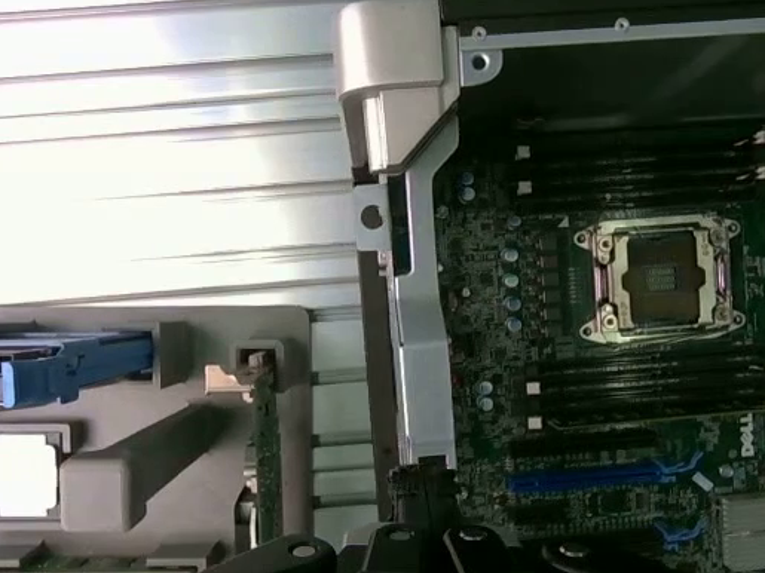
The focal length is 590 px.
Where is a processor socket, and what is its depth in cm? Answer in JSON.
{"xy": [661, 269], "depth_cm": 34.9}
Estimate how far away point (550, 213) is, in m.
0.35
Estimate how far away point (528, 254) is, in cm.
35.0
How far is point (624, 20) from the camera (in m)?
0.20
